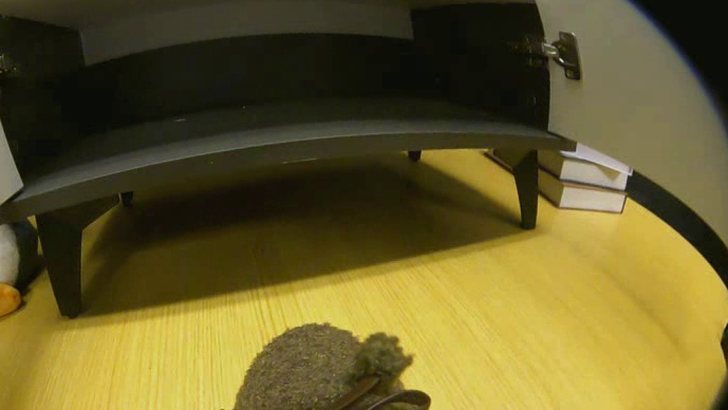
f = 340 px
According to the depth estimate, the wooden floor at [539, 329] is 21.7 centimeters from the camera.
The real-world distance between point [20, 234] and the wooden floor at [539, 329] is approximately 49.2 centimeters.
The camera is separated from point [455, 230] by 34.0 centimeters.
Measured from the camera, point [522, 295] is 25.2 centimeters away.
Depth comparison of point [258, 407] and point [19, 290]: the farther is point [19, 290].
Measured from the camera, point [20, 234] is 21.3 centimeters away.
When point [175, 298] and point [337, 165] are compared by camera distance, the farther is point [337, 165].
